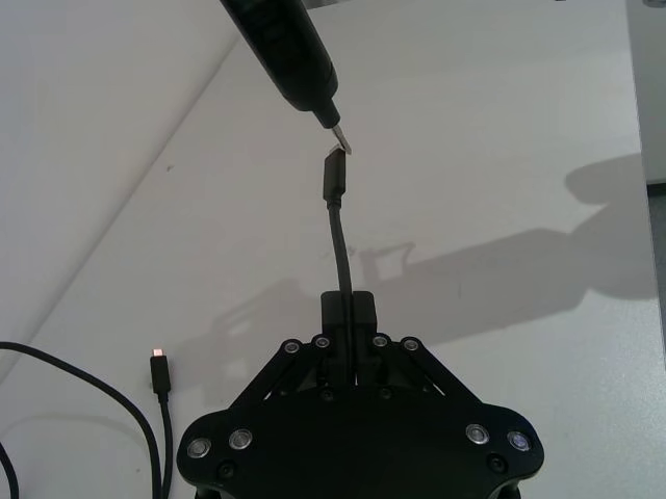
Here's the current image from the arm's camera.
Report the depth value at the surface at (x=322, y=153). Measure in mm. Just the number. 422
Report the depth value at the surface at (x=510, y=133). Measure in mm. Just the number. 388
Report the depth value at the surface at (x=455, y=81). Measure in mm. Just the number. 466
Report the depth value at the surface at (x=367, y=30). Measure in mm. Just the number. 611
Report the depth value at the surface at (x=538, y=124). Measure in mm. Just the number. 389
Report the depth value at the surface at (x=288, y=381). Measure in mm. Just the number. 138
